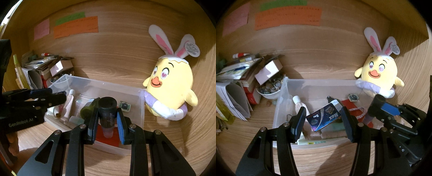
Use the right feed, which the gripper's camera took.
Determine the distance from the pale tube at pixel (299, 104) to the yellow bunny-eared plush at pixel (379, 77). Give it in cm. approx 26.6 centimeters
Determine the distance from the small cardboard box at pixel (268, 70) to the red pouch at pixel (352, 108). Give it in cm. approx 25.9 centimeters
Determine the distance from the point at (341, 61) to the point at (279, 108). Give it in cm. approx 26.5 centimeters
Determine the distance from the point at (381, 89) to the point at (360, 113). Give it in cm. approx 10.6 centimeters
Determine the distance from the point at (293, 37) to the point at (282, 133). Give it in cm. approx 24.5 centimeters
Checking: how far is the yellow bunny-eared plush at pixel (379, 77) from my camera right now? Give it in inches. It's roughly 9.2 inches from the lens.
